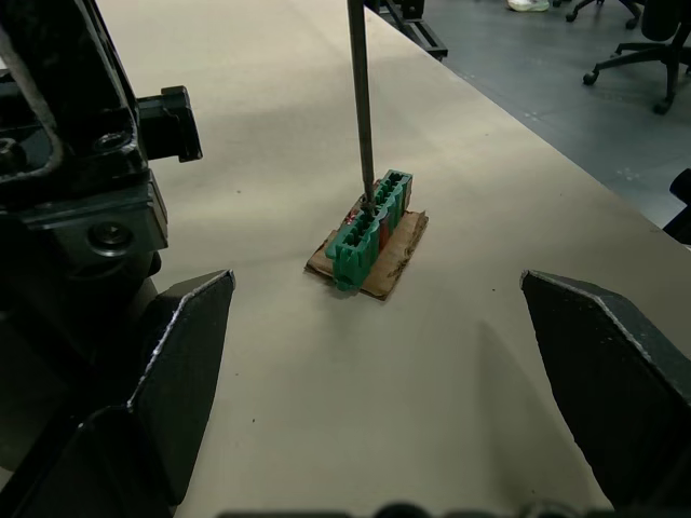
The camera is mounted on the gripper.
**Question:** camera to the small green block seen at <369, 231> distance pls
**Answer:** Its depth is about 12.0 centimeters.

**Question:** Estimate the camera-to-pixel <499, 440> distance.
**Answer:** It's about 9.4 centimeters away.

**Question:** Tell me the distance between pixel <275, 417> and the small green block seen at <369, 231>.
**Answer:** It's about 5.5 centimeters.

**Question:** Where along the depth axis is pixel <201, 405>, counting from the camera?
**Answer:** I'd estimate 7.7 centimeters.

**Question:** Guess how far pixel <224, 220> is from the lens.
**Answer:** 15.0 centimeters, roughly.

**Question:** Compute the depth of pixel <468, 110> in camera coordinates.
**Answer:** Depth: 21.4 centimeters.

